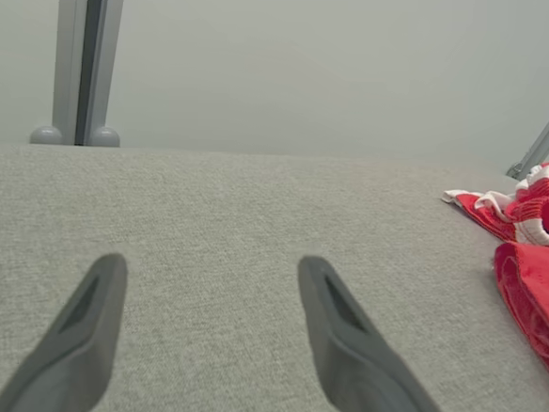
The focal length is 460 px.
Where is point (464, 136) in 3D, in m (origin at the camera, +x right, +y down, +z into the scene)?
(0.383, -0.139, 0.980)

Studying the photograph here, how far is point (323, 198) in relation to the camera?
0.337 metres

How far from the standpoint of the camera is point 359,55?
0.742 meters

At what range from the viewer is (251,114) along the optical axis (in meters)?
0.711

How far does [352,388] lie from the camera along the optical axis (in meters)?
0.075

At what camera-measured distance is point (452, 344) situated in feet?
0.759

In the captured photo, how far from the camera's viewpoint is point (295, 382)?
17.8 centimetres

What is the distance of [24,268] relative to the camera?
18.4 centimetres

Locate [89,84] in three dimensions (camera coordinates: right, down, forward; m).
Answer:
(-0.236, -0.156, 0.575)

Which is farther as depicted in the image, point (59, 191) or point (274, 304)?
point (59, 191)

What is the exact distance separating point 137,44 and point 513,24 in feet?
2.192

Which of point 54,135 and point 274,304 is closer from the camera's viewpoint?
point 274,304

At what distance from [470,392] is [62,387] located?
192 mm

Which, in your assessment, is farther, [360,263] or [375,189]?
[375,189]

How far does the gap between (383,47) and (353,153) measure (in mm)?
189

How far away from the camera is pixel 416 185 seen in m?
0.425

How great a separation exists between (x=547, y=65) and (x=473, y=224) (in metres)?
0.766

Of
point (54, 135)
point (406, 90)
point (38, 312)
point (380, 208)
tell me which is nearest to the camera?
point (38, 312)

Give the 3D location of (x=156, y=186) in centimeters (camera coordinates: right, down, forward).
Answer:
(-7.4, -1.2, 28.4)

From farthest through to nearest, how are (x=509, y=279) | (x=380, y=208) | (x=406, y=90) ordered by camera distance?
1. (x=406, y=90)
2. (x=380, y=208)
3. (x=509, y=279)

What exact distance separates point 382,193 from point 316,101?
1.327 feet

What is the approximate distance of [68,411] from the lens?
67mm

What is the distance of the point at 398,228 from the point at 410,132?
24.28 inches
